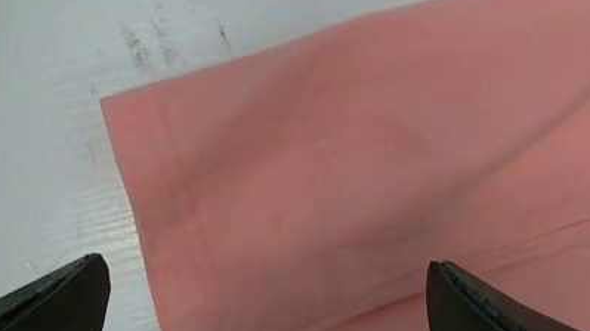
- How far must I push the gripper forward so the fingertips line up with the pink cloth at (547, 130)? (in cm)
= 10.2
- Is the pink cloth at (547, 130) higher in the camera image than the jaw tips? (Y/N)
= Y.
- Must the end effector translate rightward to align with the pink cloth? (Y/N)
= Y.
